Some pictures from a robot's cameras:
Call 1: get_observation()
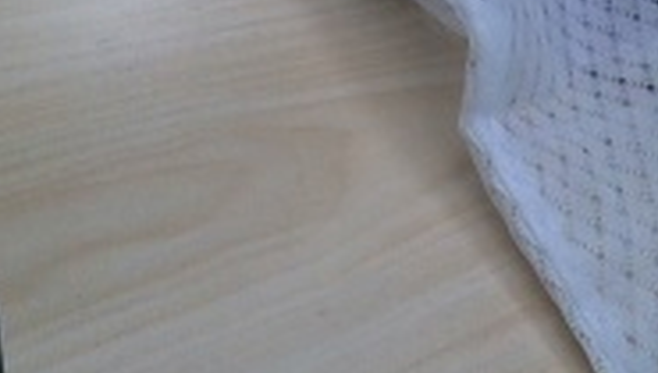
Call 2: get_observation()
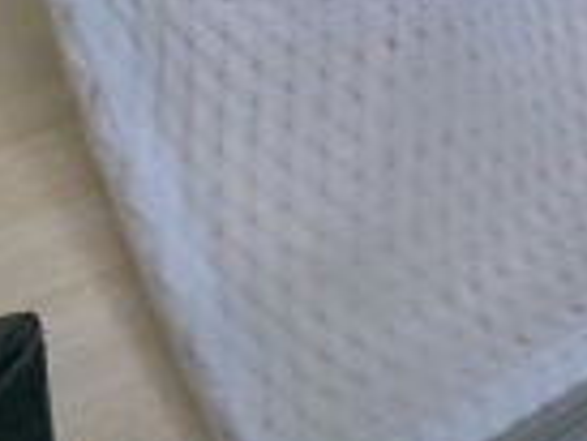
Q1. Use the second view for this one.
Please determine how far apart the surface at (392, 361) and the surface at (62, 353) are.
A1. My estimate is 5.7cm.

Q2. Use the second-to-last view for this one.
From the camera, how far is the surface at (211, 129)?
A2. Approximately 19.5cm.

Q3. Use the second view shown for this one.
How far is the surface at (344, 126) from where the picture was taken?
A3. About 18.1cm from the camera.

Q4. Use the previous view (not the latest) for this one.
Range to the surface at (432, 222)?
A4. It's roughly 19.3cm from the lens.

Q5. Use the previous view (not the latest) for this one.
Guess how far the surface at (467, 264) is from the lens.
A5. Depth: 18.8cm.

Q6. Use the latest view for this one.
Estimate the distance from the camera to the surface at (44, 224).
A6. About 15.4cm.

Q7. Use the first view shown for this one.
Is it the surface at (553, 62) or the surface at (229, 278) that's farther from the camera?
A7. I think the surface at (553, 62).

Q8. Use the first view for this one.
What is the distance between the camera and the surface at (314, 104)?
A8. It's about 20.8cm away.

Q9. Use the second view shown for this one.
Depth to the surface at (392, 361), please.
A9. Approximately 16.5cm.

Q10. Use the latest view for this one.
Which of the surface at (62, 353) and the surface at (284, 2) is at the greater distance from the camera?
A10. The surface at (284, 2), it's more distant.

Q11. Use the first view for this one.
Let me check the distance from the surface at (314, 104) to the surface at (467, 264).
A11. approx 5.8cm

